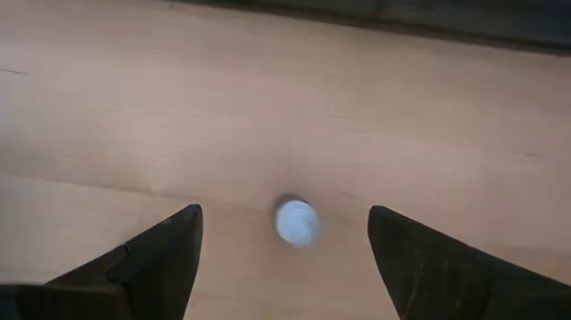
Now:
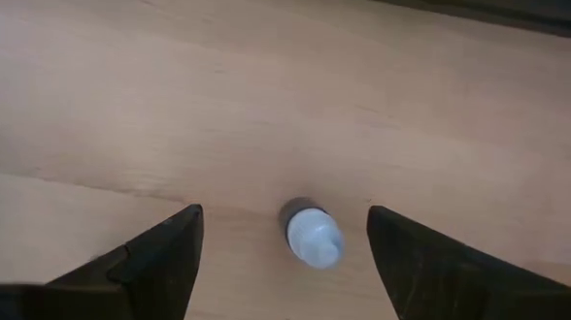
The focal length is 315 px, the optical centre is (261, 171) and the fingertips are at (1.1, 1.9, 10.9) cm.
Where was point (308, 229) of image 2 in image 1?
[299, 222]
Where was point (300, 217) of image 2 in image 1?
[290, 211]
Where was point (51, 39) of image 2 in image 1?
[78, 67]
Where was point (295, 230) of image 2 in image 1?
[287, 222]
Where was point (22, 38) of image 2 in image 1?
[54, 67]
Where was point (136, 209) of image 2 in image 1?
[150, 207]
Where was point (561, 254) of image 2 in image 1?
[522, 240]
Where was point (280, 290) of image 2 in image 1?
[276, 275]
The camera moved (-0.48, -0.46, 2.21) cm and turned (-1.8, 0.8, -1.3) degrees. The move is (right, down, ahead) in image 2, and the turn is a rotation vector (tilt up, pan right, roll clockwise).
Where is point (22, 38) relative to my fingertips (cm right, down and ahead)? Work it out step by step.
In image 1: (54, 67)
Lens distortion: small
Corrected for the turn = (54, 67) rotated by (1.8, -0.8, 1.3) degrees = (48, 50)
Parallax in x = 48 - 22 = 26 px
Pixels from centre = 48 - 261 = -213 px
Depth = (focal length * move right - pixels from centre * move ahead) / parallax = (315 * (-0.48) - (-213) * 2.21) / 26 = (-151.2 - (-470.73)) / 26 = 319.53 / 26 = 12.3 cm
Right of the camera ≈ -9.5 cm
Down from the camera ≈ -5.3 cm
Offset = (right, down, depth) - fingertips = (-9.5, -5.3, 12.3) - (1.1, 1.9, 10.9) = (-10.6, -7.2, 1.4) cm
Between the fingers? no
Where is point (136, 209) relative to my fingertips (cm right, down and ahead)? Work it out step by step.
In image 1: (150, 207)
Lens distortion: small
Corrected for the turn = (150, 207) rotated by (1.8, -0.8, 1.3) degrees = (145, 195)
Parallax in y = 195 - 209 = -14 px
Pixels from centre = 195 - 171 = 24 px
Depth = (focal length * move down - pixels from centre * move ahead) / parallax = (315 * (-0.46) - 24 * 2.21) / (-14) = (-144.9 - 53.04) / (-14) = -197.94 / (-14) = 14.1 cm
Right of the camera = (x - centre x) * depth / focal length = (136 - 261) * 14.1 / 315 = -5.6 cm
Down from the camera = (y - centre y) * depth / focal length = (209 - 171) * 14.1 / 315 = 1.7 cm
Offset = (right, down, depth) - fingertips = (-5.6, 1.7, 14.1) - (1.1, 1.9, 10.9) = (-6.7, -0.2, 3.2) cm
Between the fingers? no
